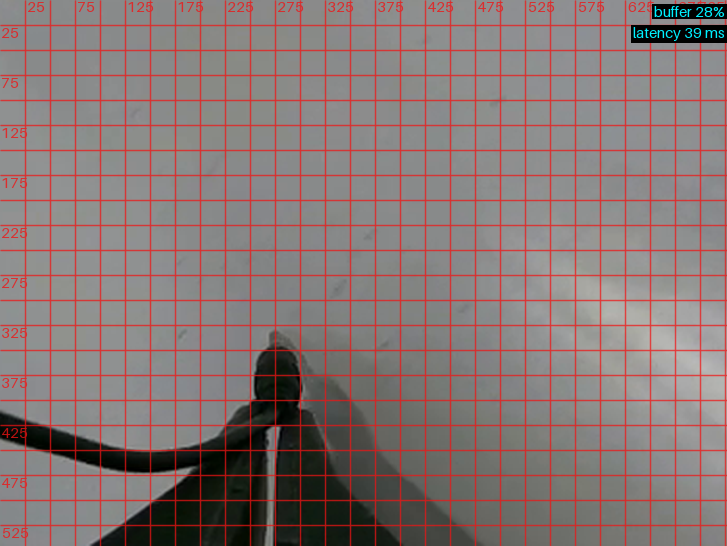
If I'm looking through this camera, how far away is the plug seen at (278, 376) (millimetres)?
149 mm

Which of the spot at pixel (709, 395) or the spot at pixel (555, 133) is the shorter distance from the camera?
The spot at pixel (709, 395)

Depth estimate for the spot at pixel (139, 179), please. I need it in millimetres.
219 mm

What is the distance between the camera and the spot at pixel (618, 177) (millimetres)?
136 mm

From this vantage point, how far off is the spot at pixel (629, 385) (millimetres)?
124 mm

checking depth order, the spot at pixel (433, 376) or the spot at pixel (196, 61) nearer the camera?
The spot at pixel (433, 376)

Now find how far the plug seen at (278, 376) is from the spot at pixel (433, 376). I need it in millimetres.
28 mm

